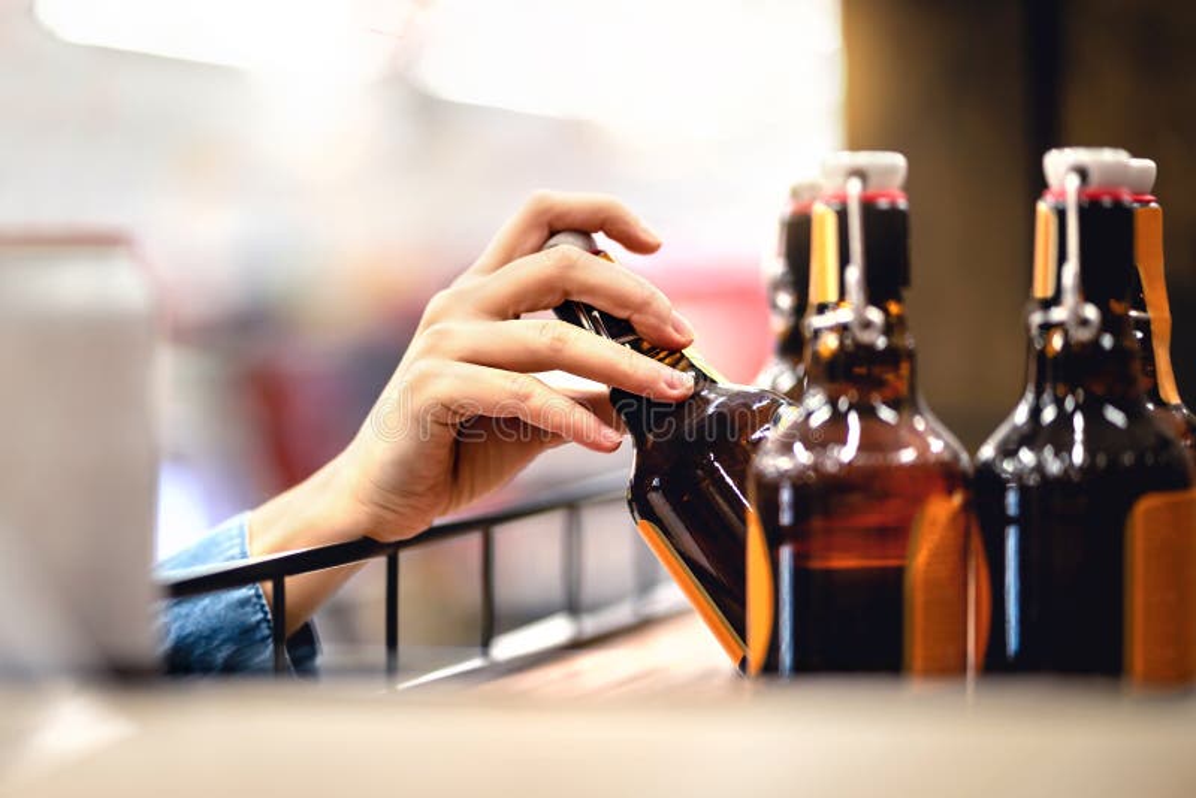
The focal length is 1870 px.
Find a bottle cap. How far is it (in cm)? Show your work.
Location: (866, 169)
Edges: (822, 169), (906, 169)
Apparent span = 906 - 822 = 84 px
Real span ≈ 2.7 cm
Distance from the camera = focal length · real span / apparent span = 1870 · 2.7 / 84 = 60.1 cm
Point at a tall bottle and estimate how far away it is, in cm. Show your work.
Location: (860, 466)
Edges: (855, 668), (864, 153)
Apparent span = √((864 - 855)² + (668 - 153)²) = 515 px
Real span ≈ 16.5 cm
Distance from the camera = focal length · real span / apparent span = 1870 · 16.5 / 515 = 59.9 cm
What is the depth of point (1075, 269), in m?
0.583
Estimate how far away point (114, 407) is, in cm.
49.1
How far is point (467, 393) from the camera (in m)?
0.774
